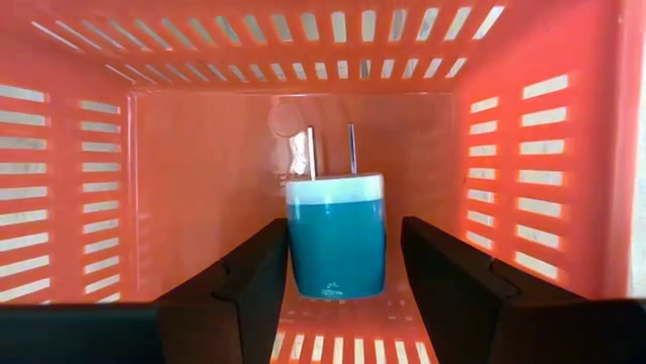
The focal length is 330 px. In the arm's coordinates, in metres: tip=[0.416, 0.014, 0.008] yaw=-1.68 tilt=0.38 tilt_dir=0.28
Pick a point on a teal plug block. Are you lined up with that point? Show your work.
Teal plug block: at (336, 235)
Where the gripper would land: (353, 237)
Offset right in the image ≈ -0.003 m
Offset up in the image ≈ 0.004 m
Image right, in the arm's axes = (cos(yaw), sin(yaw)) = (cos(-1.68), sin(-1.68)) = (-0.109, -0.994)
Image up, in the arm's axes = (-sin(yaw), cos(yaw)) = (0.994, -0.109)
Move = offset right × image right + offset up × image up = -0.003 × (-0.109, -0.994) + 0.004 × (0.994, -0.109) = (0.004, 0.003) m
Target = tip + move = (0.416, 0.014) + (0.004, 0.003) = (0.420, 0.017) m
Length of the move = √(0.004² + 0.003²) = 0.005 m
Lined up (within 0.02 m)? 0.005 < 0.02, so yes
